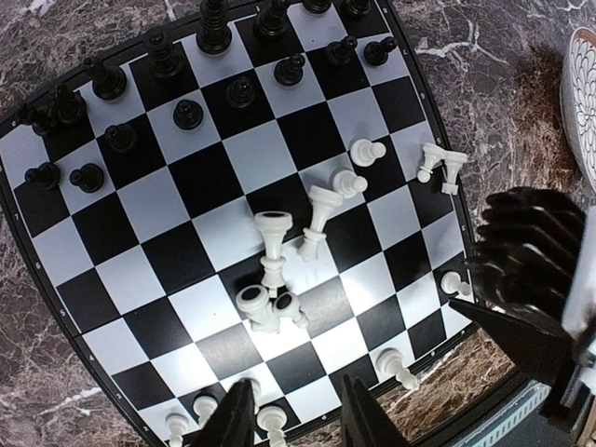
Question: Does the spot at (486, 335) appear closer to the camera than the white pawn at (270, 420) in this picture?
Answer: No

